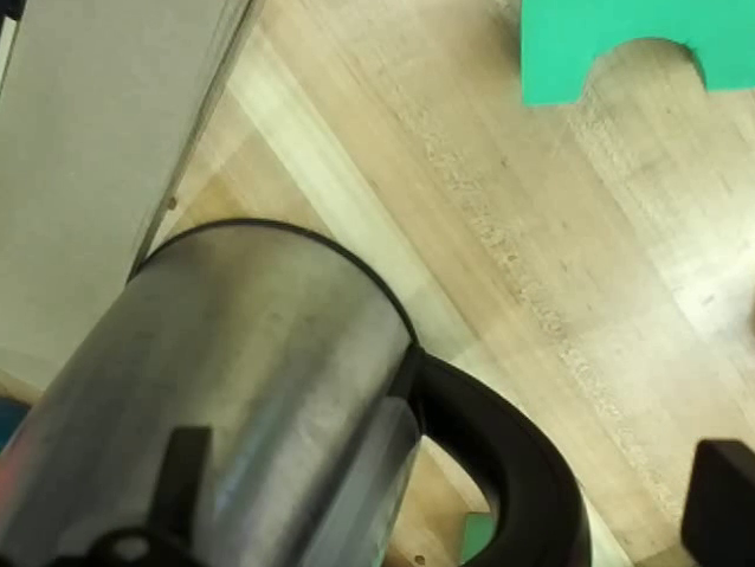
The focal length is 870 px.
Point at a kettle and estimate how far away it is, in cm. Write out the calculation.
Location: (252, 347)
Edges: (58, 374), (581, 502)
Size in pixels = sqrt((581 - 58)^2 + (502 - 374)^2) = 538 px
Actual size: about 19.0 cm
Depth = focal length * actual size / size in pixels = 870 * 19.0 / 538 = 30.7 cm
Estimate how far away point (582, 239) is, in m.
0.353
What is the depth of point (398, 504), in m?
0.327
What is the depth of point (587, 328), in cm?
37.0
